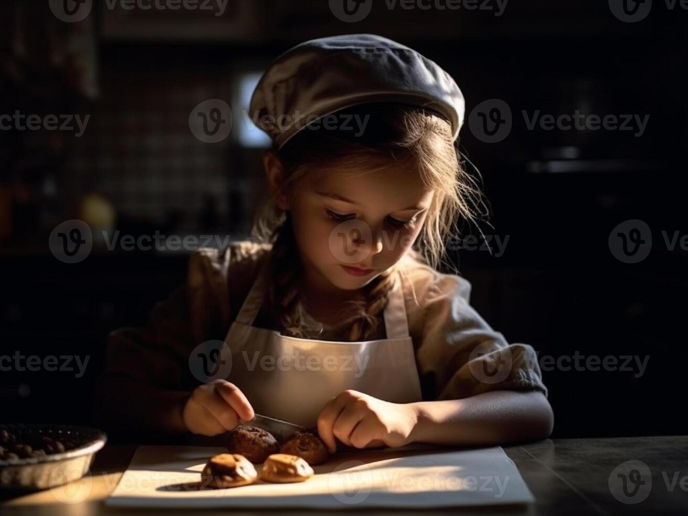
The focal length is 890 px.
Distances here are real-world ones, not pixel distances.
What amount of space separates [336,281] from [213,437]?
0.29 m

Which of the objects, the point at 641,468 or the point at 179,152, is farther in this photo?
the point at 179,152

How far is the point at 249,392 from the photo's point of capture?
125cm

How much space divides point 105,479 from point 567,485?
18.0 inches

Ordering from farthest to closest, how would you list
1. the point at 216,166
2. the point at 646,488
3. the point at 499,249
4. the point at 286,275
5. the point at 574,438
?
the point at 216,166
the point at 499,249
the point at 286,275
the point at 574,438
the point at 646,488

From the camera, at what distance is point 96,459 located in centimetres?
97

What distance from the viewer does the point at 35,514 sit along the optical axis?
0.78 meters

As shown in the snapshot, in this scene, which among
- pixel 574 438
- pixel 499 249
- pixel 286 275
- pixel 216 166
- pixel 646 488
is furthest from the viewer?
pixel 216 166

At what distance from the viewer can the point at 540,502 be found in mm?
817

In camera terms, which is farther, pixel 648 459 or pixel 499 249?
pixel 499 249

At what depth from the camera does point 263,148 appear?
3.32 m

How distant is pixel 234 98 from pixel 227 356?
2.22m

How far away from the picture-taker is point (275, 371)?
122 centimetres

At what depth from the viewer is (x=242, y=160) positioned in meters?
3.36

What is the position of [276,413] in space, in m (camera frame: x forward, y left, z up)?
(1.22, 0.09, -0.22)

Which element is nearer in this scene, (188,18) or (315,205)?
(315,205)

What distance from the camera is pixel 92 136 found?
3.31 metres

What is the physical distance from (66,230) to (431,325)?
219cm

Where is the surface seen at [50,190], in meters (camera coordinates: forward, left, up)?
(3.20, 1.07, 0.25)

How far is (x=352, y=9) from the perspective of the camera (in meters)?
3.12

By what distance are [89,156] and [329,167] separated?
2.41 metres

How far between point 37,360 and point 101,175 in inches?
35.9

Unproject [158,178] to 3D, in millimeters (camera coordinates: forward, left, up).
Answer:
(3376, 712, 306)
